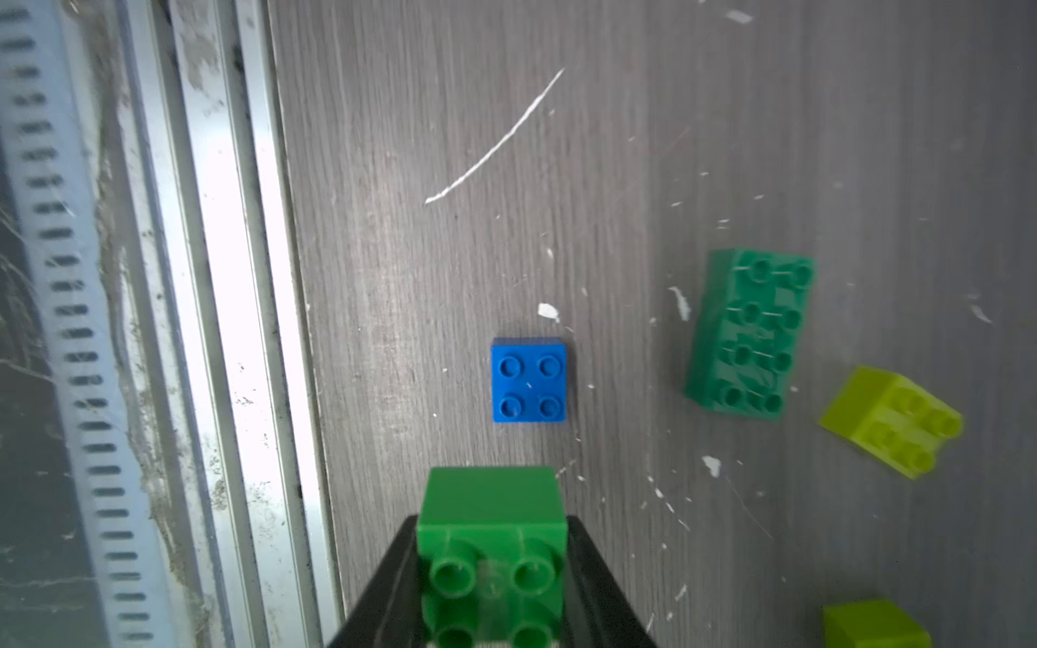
Question: Estimate how far from the lens the small green brick at pixel <493, 499> is. I need it in inches. Answer in JSON.
Answer: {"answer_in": 3.0}

Question: will need to grip the blue brick at pixel <529, 379>, how wide is it
I need it in inches. Answer in JSON.
Answer: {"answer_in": 1.2}

Question: How much is the distance from the blue brick at pixel <529, 379> to the small green brick at pixel <493, 499>? I need it in inches. Answer in JSON.
Answer: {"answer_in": 3.1}

